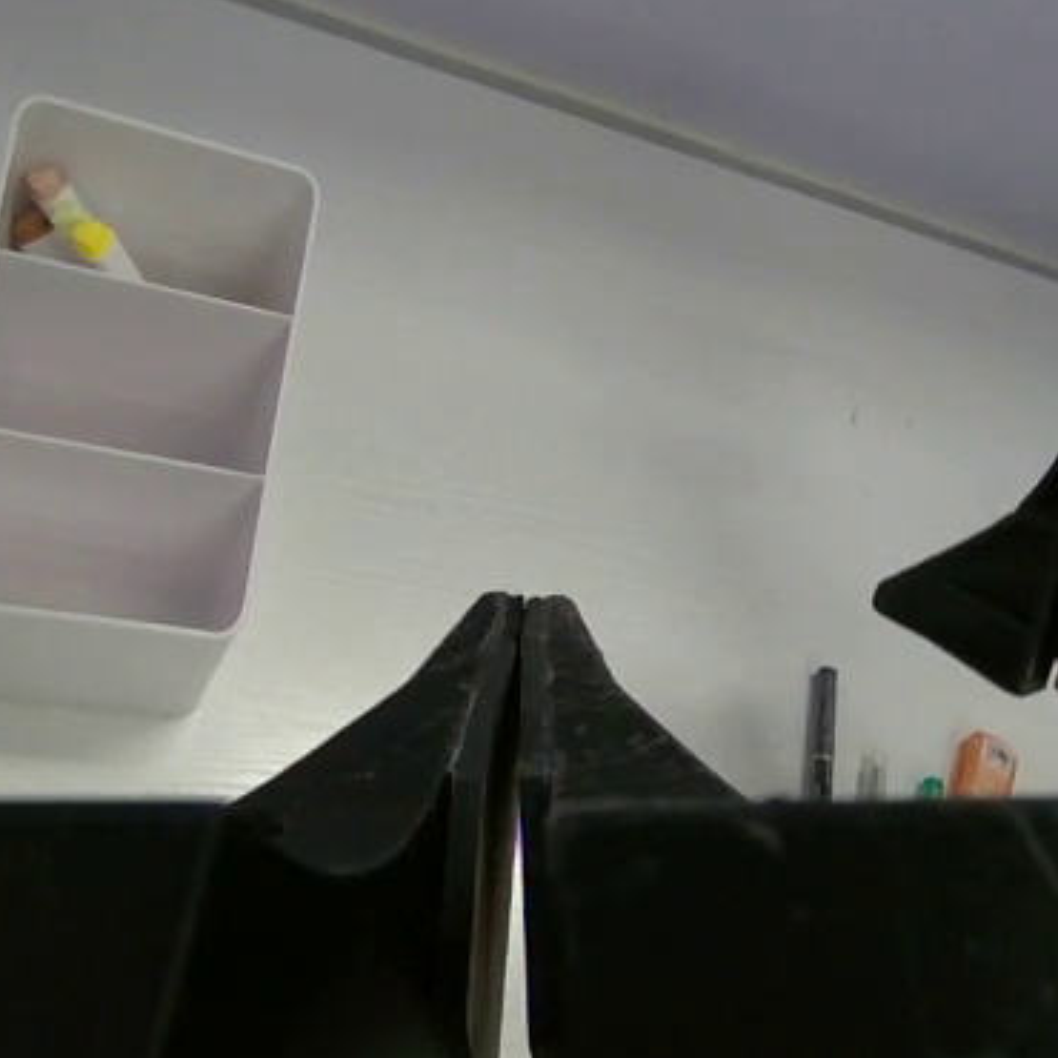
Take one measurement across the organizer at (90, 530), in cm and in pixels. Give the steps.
True size ≈ 19.2 cm
Edge pixels: (57, 699), (176, 136)
Size in pixels = √((176 - 57)² + (699 - 136)²) = 575 px
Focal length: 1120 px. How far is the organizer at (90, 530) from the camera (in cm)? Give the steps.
Distance = focal length × true size / size in pixels = 1120 × 19.2 / 575 = 37.4 cm
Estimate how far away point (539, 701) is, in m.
0.101
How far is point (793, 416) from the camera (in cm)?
62.5
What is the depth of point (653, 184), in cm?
68.5
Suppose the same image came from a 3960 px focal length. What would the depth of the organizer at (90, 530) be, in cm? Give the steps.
Distance = focal length × true size / size in pixels = 3960 × 19.2 / 575 = 132.2 cm
